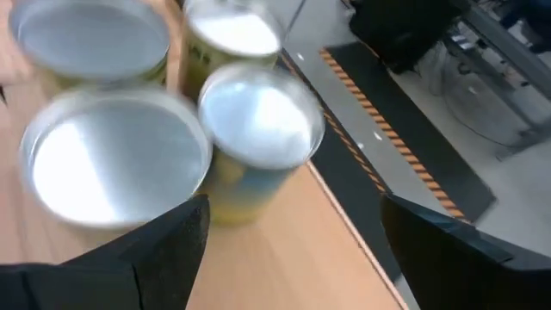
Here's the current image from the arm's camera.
<question>up or down in the cam view to aim at the silver-topped can at (115, 149)
Tell me briefly.</question>
<answer>Should be up.</answer>
<question>Does reaching the larger can at (92, 41) mean moving the hand left or right? Tell me briefly.</question>
<answer>Left, as far as I can tell.</answer>
<question>how much further forward from the gripper tips to the larger can at (92, 41)
Tell me briefly.</question>
<answer>It's 5 centimetres.</answer>
